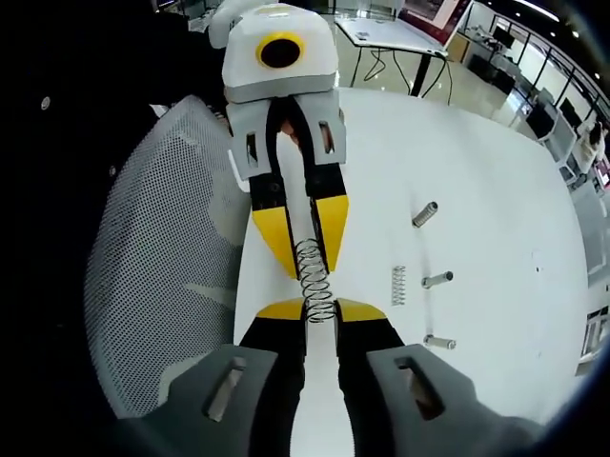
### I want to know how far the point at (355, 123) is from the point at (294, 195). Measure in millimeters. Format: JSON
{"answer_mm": 224}

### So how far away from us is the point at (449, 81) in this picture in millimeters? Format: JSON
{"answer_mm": 1443}

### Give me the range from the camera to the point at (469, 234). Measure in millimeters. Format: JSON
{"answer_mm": 271}

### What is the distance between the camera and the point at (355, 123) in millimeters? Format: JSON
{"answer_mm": 391}

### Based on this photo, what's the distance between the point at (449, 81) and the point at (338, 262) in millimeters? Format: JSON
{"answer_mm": 2475}

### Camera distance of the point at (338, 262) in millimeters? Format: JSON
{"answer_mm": 260}

